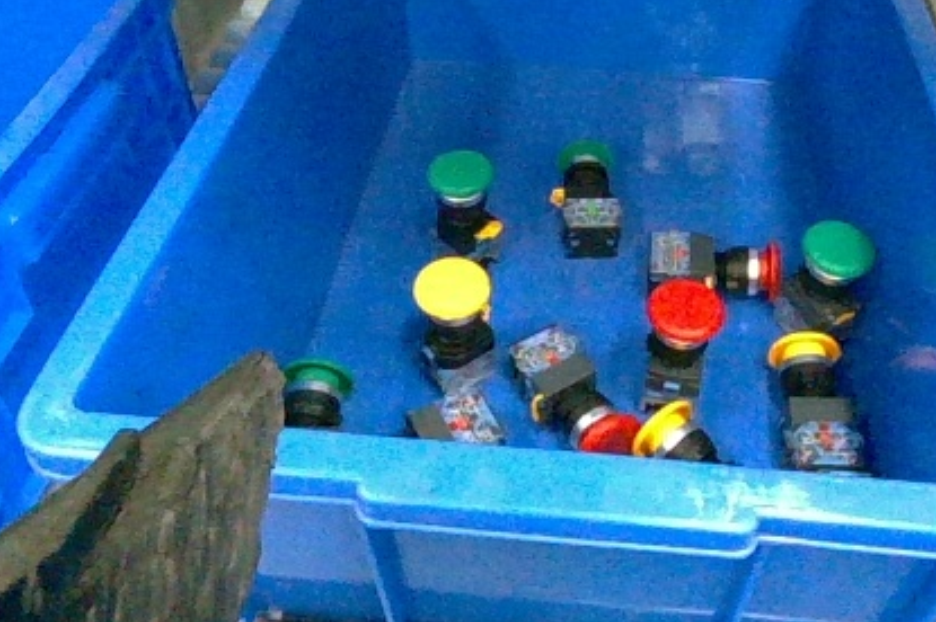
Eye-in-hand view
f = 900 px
Viewing this image upside down (turned, not mirrored), which side of the yellow button at (452, 287) is the red cap at (686, 309) on, right or left?
A. left B. right
A
Would a gripper nudging the red cap at (686, 309) straight to the image's vertical midline push it right or left?
A. right B. left
B
